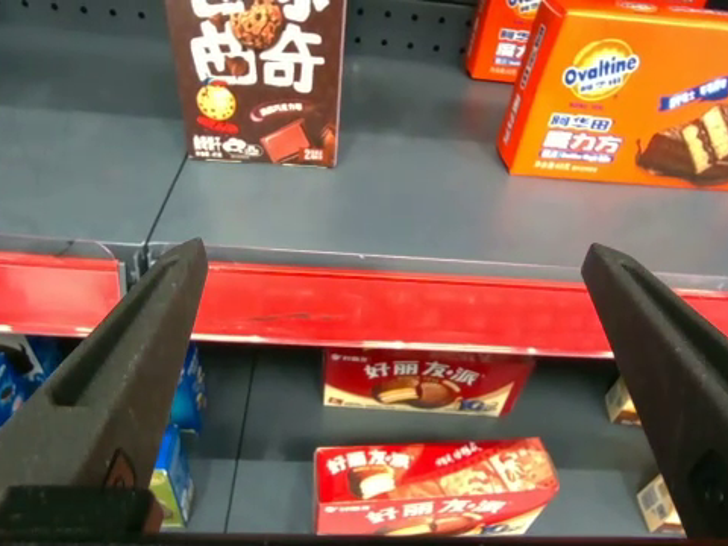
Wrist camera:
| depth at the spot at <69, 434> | 0.069 m |
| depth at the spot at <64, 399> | 0.076 m |
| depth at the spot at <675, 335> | 0.091 m |
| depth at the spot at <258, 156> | 0.305 m |
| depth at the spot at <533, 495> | 0.484 m |
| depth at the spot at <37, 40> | 0.417 m |
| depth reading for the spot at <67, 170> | 0.284 m |
